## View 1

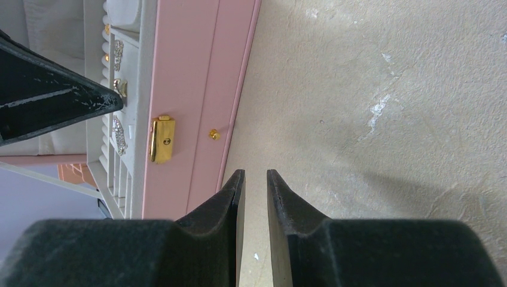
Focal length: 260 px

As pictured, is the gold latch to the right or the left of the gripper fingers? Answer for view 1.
Left.
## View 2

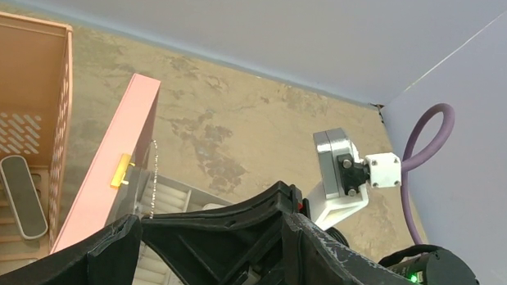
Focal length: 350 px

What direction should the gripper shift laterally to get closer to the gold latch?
Left.
